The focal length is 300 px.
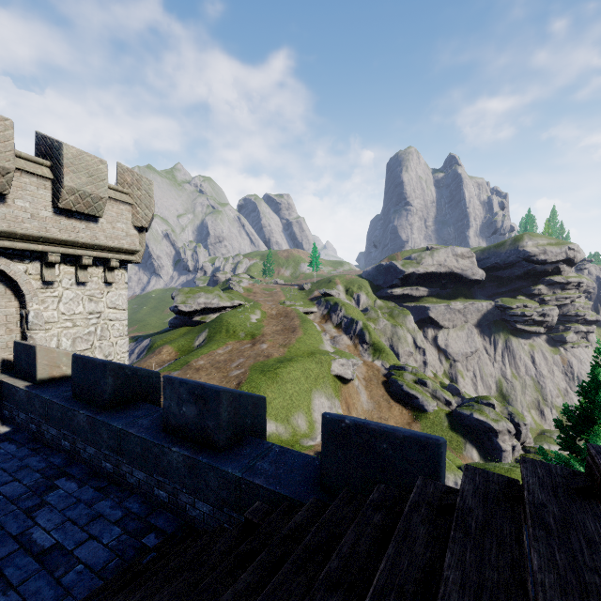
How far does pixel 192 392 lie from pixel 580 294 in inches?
3599

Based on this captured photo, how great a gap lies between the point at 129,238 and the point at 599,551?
13.0 m

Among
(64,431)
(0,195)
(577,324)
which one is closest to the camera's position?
(64,431)

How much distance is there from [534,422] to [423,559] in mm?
76263

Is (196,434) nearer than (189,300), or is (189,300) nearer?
(196,434)

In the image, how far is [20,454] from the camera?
245 inches

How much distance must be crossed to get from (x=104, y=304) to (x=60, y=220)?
126 inches

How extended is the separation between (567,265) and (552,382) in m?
27.4

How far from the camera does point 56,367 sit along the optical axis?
7.75 m

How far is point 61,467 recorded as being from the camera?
5.86m

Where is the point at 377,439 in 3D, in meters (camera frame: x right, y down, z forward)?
(0.86, 1.57, 3.39)

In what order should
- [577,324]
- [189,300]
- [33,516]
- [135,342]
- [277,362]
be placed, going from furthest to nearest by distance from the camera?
[577,324], [135,342], [189,300], [277,362], [33,516]

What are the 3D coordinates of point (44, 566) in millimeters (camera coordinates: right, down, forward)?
(-3247, 3378, 3812)

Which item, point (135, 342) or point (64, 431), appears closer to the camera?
point (64, 431)

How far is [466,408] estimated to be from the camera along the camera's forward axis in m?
34.5

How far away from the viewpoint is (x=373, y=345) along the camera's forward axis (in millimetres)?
48406

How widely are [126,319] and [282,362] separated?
24596 mm

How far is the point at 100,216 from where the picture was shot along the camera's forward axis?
9.86m

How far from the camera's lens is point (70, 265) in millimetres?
9750

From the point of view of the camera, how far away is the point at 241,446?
474 centimetres

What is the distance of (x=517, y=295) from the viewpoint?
70562 millimetres

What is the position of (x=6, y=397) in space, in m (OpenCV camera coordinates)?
(-7.47, 2.46, 7.62)

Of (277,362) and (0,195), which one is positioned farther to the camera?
(277,362)
